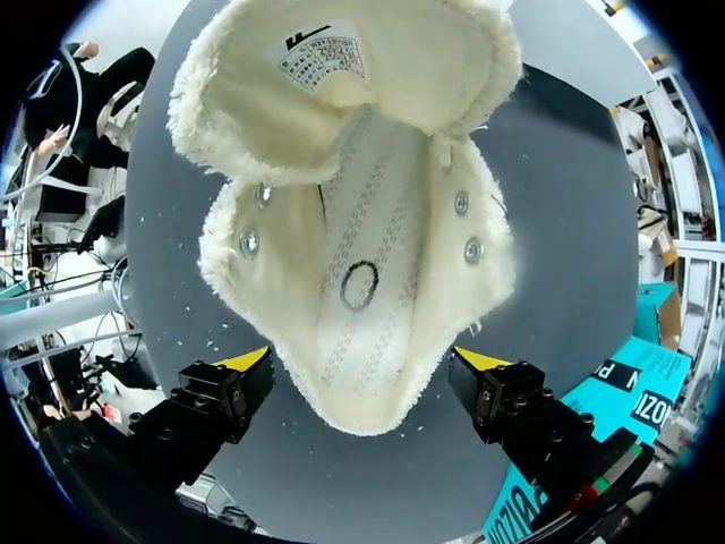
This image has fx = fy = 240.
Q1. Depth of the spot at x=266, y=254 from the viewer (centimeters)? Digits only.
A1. 8.4

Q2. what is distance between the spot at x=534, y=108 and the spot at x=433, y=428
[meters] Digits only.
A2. 0.330

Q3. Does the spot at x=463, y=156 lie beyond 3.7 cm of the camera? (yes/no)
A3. yes

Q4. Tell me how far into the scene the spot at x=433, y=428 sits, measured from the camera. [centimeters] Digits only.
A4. 17.6

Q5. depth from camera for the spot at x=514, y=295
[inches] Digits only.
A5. 6.7

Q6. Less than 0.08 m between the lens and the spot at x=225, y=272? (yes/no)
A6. yes

